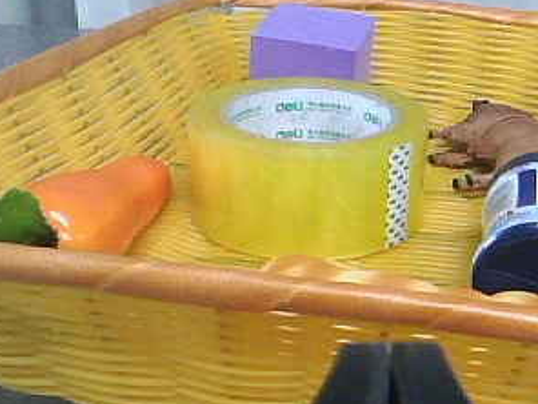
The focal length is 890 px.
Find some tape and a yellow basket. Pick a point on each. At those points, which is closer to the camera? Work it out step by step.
Tape: pixel (304, 164), depth ~ 35.7 cm
Yellow basket: pixel (179, 328), depth ~ 24.0 cm
Compare the depths: 24.0 < 35.7
Answer: yellow basket
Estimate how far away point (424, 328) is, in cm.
22.1
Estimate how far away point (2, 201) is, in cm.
29.3
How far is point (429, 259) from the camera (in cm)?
38.8
